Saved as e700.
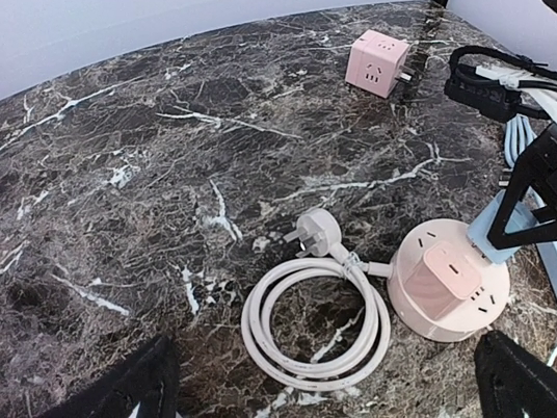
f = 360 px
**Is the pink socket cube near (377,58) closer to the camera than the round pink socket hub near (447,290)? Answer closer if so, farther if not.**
farther

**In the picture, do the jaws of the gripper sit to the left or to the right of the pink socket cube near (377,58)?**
left

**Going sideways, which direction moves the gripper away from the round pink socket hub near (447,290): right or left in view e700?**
left

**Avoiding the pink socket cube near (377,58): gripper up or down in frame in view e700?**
down

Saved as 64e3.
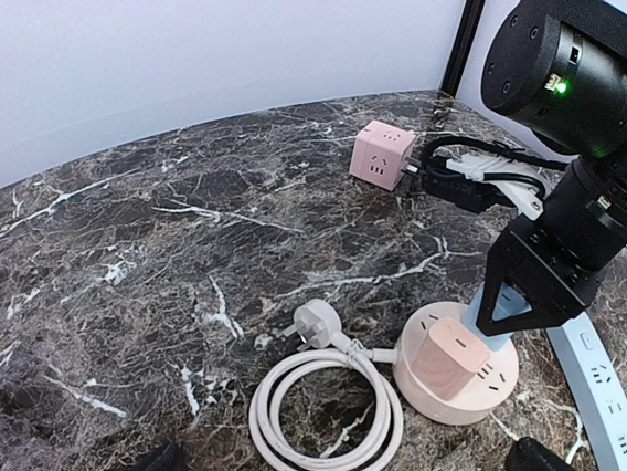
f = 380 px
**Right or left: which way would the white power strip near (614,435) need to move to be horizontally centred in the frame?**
left

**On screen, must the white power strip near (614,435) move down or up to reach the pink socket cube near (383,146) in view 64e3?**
up

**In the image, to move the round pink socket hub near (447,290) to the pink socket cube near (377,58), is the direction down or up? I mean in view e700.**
up

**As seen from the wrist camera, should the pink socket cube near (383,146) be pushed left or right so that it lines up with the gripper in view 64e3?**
left

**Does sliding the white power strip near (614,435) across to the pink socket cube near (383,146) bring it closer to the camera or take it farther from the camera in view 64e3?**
farther

